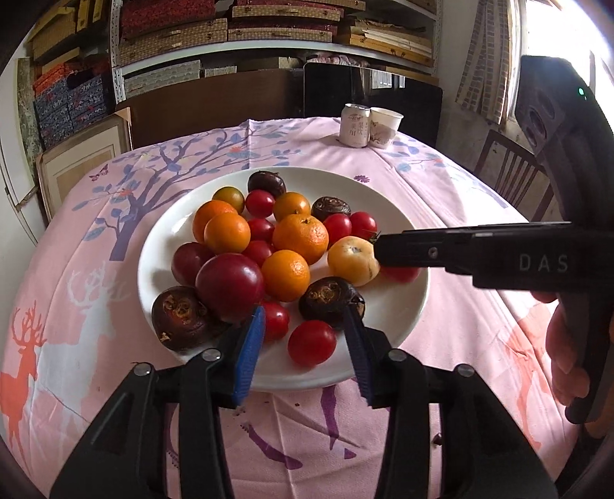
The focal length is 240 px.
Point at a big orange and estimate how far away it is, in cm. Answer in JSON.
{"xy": [303, 234], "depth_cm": 18.4}
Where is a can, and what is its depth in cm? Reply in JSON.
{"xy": [355, 116], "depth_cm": 41.2}
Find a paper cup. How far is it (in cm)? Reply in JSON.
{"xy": [384, 120], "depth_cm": 41.8}
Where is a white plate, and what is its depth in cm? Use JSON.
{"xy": [393, 305], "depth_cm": 17.3}
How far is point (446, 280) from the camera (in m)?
0.21
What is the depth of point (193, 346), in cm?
11.9
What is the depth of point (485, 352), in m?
0.15
